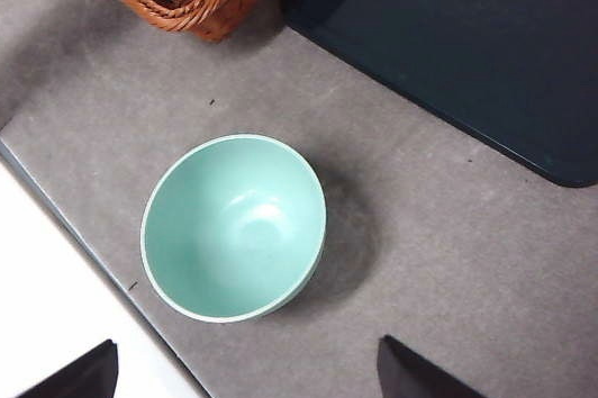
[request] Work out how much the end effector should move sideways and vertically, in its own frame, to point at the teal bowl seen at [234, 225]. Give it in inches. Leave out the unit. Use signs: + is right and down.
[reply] (-0.4, 2.1)
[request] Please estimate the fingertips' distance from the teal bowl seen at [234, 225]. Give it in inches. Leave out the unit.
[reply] 9.4
